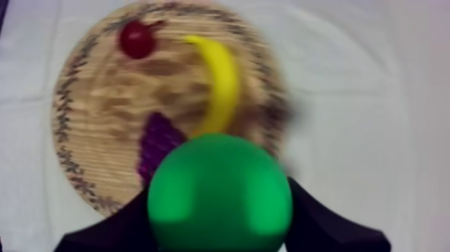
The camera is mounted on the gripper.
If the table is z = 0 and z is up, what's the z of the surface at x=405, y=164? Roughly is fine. approx. 0 mm
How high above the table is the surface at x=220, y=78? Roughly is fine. approx. 30 mm
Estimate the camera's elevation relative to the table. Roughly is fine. approx. 310 mm
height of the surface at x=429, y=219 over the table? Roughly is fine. approx. 15 mm
